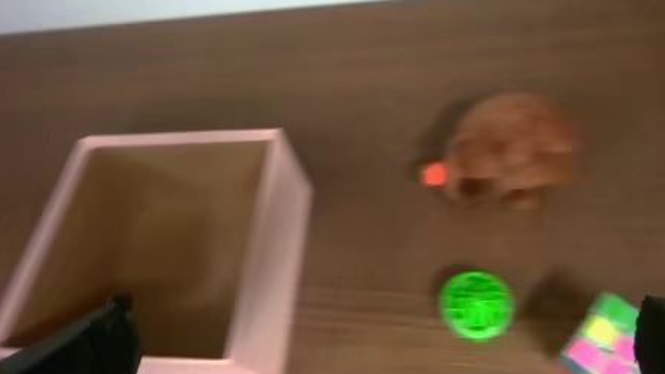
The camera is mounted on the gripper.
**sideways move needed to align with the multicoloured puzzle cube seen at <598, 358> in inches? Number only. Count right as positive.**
+5.8

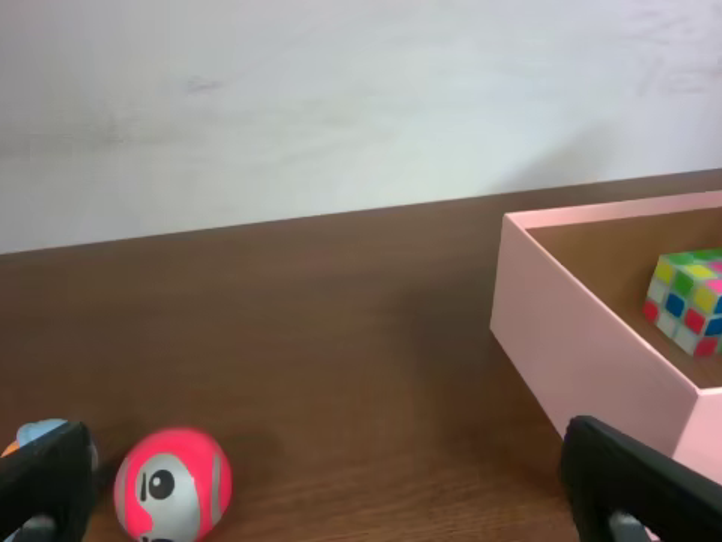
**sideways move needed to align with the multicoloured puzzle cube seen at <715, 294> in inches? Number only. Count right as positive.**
+9.9

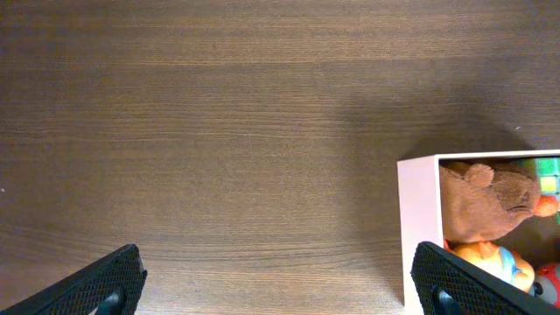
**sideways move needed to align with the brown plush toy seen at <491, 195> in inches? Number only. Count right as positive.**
+8.2

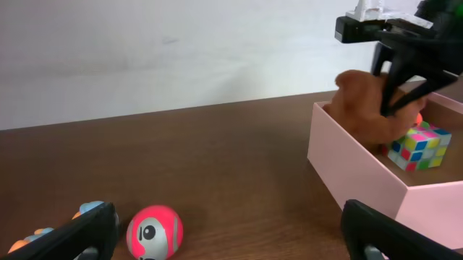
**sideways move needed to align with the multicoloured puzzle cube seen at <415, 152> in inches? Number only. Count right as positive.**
+10.1

